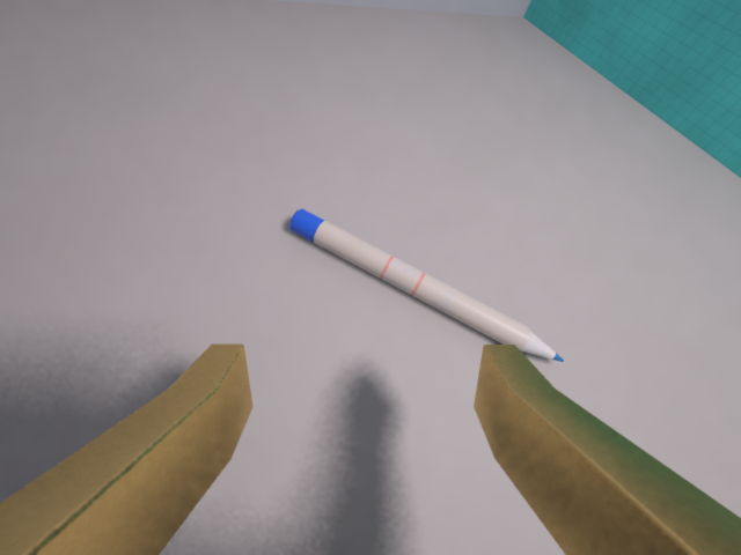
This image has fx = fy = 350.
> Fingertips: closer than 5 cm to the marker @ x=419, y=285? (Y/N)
N
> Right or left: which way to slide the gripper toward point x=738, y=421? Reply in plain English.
To bring the tool in line with point x=738, y=421, nudge it right.
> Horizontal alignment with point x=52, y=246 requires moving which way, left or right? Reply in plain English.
To bring the tool in line with point x=52, y=246, nudge it left.
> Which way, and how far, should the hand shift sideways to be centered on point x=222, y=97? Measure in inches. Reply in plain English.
With respect to the gripper tips, the lateral displacement of point x=222, y=97 is 3.6 in left.
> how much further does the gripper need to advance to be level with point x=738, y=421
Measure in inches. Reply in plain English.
Along the tool axis, point x=738, y=421 sits beyond the tool tip by 1.8 in.
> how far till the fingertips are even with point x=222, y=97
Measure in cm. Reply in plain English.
The gripper's remaining advance to be level with point x=222, y=97 is 17.7 cm.
